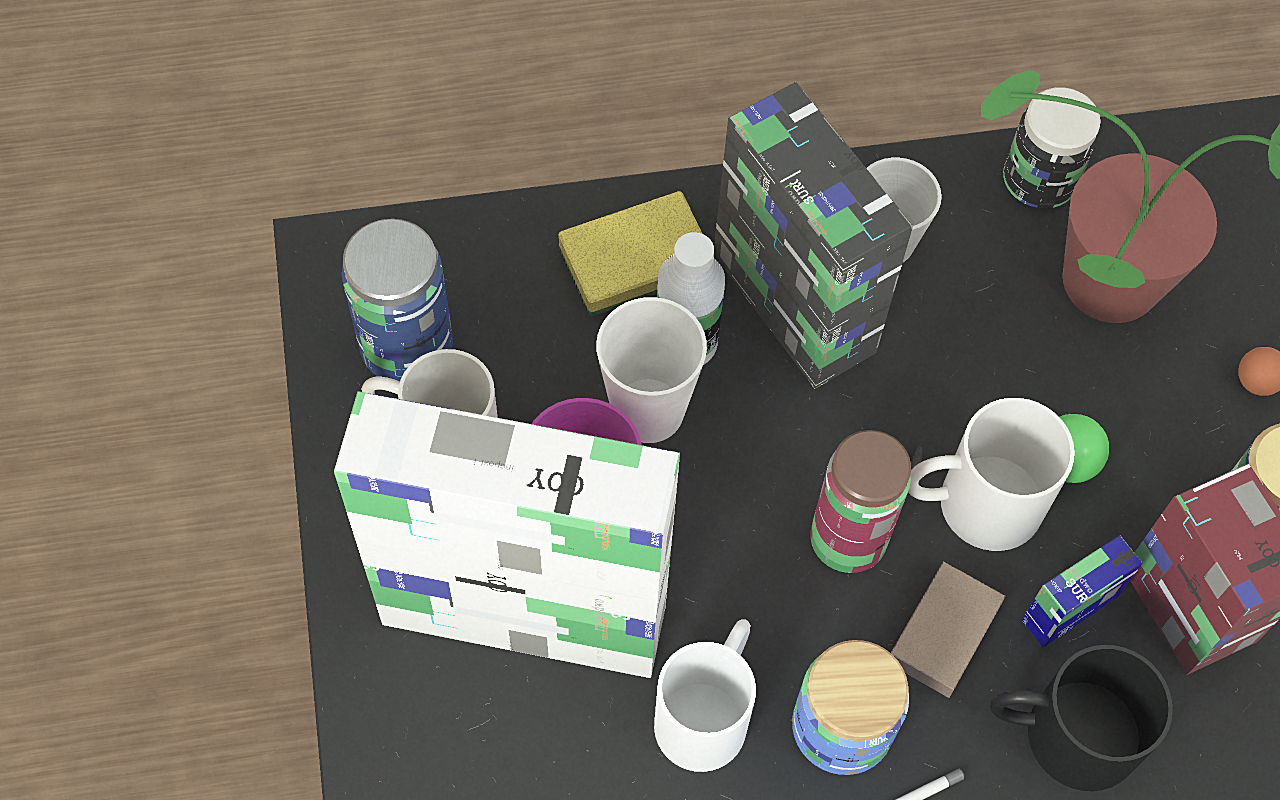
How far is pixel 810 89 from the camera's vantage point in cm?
253.0

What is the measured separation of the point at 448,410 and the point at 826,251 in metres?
0.331

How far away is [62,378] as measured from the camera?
7.620 ft

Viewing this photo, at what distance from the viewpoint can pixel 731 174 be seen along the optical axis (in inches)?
57.61

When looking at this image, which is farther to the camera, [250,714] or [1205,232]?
[250,714]

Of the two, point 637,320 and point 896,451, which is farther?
point 637,320

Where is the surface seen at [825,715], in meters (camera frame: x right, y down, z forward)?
(0.130, 0.221, 1.320)

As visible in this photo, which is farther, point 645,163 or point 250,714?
point 645,163

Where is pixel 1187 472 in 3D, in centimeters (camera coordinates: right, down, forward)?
(44.0, 5.8, 151.6)

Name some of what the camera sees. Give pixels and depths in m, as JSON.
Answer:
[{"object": "box", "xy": [510, 531], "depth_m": 1.214}, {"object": "mug", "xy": [1097, 714], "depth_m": 1.424}]

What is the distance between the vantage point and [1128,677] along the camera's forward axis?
1393 mm

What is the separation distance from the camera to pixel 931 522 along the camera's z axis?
1.493 m

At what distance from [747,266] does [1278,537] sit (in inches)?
18.26

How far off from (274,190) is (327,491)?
1.036 meters

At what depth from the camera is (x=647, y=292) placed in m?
1.568

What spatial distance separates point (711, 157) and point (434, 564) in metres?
1.280

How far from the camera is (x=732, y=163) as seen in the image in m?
1.450

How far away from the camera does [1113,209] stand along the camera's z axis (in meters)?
1.499
